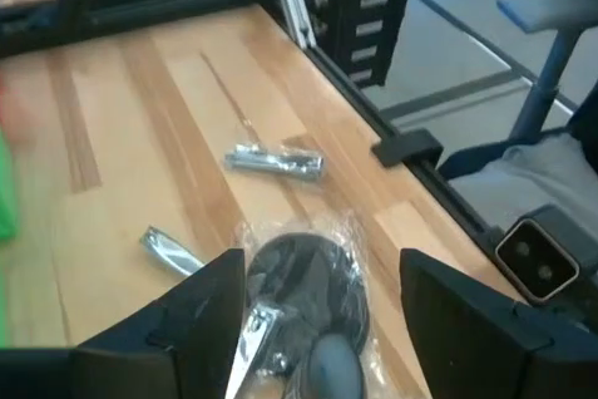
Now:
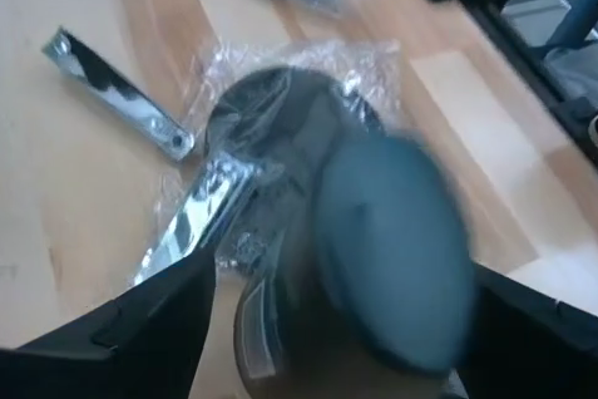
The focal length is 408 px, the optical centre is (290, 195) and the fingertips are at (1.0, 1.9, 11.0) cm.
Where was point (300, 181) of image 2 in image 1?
[307, 316]
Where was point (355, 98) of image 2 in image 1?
[338, 253]
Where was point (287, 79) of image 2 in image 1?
[294, 245]
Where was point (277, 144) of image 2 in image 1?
[291, 294]
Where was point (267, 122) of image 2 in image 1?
[283, 278]
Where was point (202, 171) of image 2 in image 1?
[248, 314]
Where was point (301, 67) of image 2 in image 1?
[301, 232]
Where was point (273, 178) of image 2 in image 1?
[291, 317]
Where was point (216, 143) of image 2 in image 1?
[254, 295]
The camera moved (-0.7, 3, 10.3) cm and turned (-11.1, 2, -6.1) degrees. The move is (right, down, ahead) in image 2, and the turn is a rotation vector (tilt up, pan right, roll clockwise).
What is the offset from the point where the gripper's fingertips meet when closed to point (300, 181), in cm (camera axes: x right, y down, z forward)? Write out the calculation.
Same point in image 1: (307, 316)
Lens distortion: small
Without the rotation = (307, 316) rotated by (11.1, -2, 6.1) degrees = (284, 234)
Shift in y = 234 − 181 = 53 px
Pixels from centre = 234 − 195 = 39 px
Depth = (focal length × move down − pixels from centre × move ahead) / shift = (408 × 3 − 39 × 10.3) / 53 = (1224 − 401.7) / 53 = 822.3 / 53 = 15.5 cm
Right of the camera = (x − centre x) × depth / focal length = (300 − 290) × 15.5 / 408 = 0.4 cm
Down from the camera = (y − centre y) × depth / focal length = (181 − 195) × 15.5 / 408 = -0.5 cm
From the fingertips = (right, down, depth) − fingertips = (0.4, -0.5, 15.5) − (1.0, 1.9, 11.0) = (-0.6, -2.4, 4.5) cm
Between the fingers? no
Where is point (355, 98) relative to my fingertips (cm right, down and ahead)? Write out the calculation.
Same point in image 1: (338, 253)
Lens distortion: small
Without the rotation = (338, 253) rotated by (11.1, -2, 6.1) degrees = (321, 178)
Shift in y = 178 − 98 = 80 px
Pixels from centre = 178 − 195 = -17 px
Depth = (focal length × move down − pixels from centre × move ahead) / shift = (408 × 3 − (-17) × 10.3) / 80 = (1224 − (-175.1)) / 80 = 1399.1 / 80 = 17.5 cm
Right of the camera = (x − centre x) × depth / focal length = (355 − 290) × 17.5 / 408 = 2.8 cm
Down from the camera = (y − centre y) × depth / focal length = (98 − 195) × 17.5 / 408 = -4.2 cm
From the fingertips = (right, down, depth) − fingertips = (2.8, -4.2, 17.5) − (1.0, 1.9, 11.0) = (1.8, -6.1, 6.5) cm
Between the fingers? no
